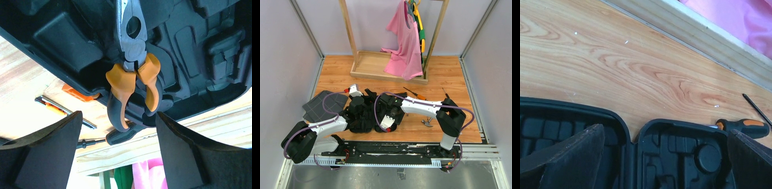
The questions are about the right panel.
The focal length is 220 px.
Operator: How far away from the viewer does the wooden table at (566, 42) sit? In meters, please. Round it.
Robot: Depth: 0.27 meters.
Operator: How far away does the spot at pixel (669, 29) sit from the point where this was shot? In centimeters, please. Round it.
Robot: Approximately 33 centimeters.
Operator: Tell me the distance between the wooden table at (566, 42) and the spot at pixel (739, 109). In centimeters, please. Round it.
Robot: roughly 28 centimeters
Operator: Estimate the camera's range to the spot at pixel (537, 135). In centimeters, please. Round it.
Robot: It's about 21 centimeters away.
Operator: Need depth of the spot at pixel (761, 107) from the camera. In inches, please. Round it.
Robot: Roughly 15 inches.
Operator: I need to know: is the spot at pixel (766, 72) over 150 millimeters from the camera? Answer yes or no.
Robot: yes
